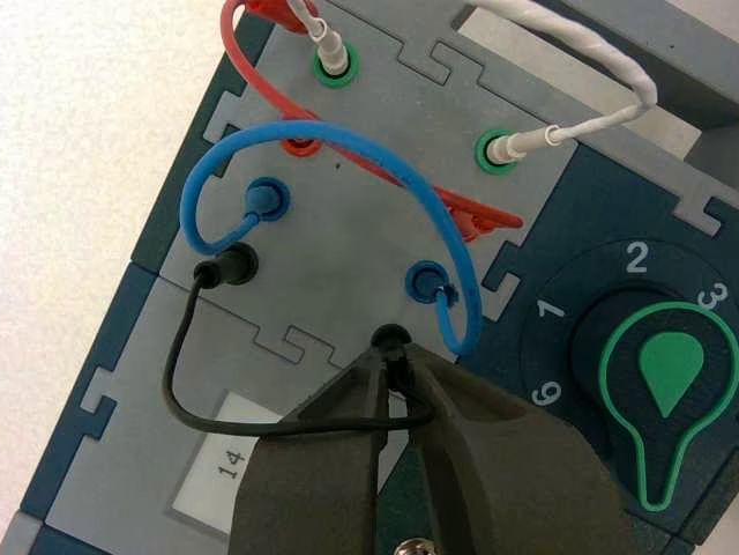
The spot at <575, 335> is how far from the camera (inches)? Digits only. 6
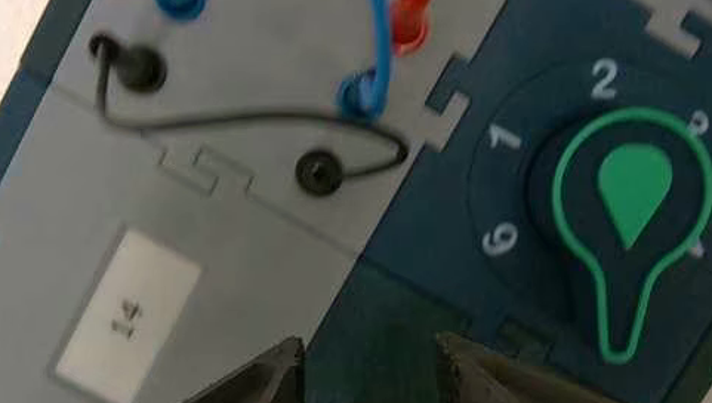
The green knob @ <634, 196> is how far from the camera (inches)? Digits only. 7
